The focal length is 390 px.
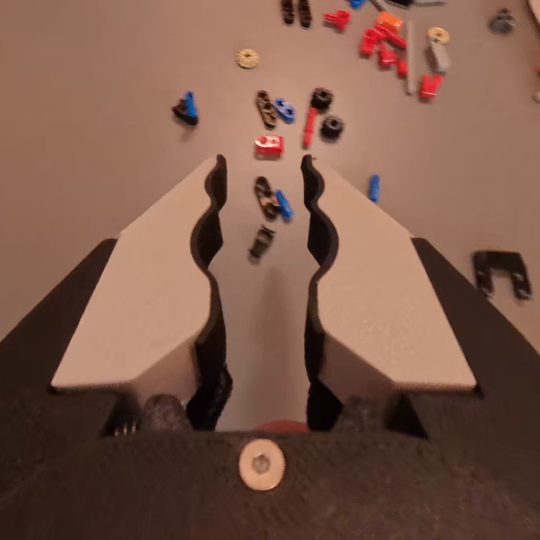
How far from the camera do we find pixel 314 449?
0.06m

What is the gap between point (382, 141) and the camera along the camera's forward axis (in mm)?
215

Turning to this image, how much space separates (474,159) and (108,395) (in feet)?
0.75

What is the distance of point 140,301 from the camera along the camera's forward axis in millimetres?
79

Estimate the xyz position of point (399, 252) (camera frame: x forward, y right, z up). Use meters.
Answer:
(0.090, 0.030, 0.005)

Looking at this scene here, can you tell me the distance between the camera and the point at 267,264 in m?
0.20

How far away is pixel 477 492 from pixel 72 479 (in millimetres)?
50

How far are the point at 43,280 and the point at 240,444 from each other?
0.534ft

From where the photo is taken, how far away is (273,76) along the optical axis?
21.6 centimetres

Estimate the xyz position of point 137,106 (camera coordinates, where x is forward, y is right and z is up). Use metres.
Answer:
(0.203, -0.075, 0.093)

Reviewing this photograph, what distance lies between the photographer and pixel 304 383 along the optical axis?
0.618 ft

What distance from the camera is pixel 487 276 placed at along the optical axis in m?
0.20

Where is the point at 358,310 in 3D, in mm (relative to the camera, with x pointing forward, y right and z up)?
(78, 17, -7)

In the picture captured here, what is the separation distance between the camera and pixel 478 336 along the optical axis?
75mm

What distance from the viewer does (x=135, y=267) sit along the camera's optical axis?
0.09 meters
